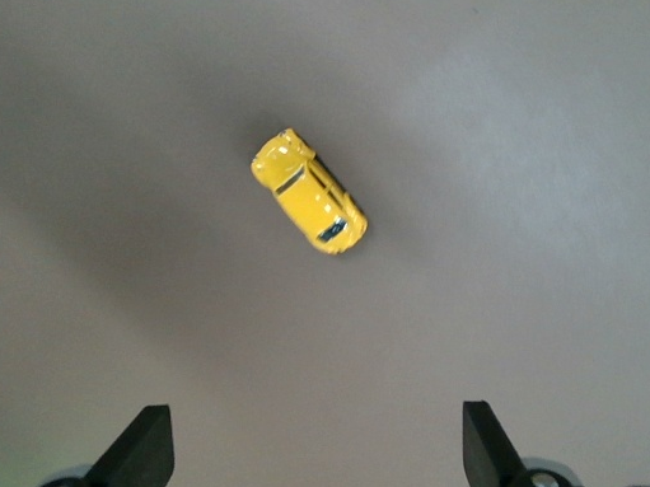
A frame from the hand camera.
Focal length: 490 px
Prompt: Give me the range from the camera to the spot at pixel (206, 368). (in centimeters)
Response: 47.5cm

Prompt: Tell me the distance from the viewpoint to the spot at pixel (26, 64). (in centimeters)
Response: 43.3cm

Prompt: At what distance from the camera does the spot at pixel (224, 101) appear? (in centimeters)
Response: 40.4cm

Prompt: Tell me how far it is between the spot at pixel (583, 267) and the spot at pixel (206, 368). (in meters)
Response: 0.346m

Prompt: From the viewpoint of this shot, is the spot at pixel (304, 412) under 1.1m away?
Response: yes

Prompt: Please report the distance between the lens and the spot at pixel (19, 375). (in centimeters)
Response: 52.2cm

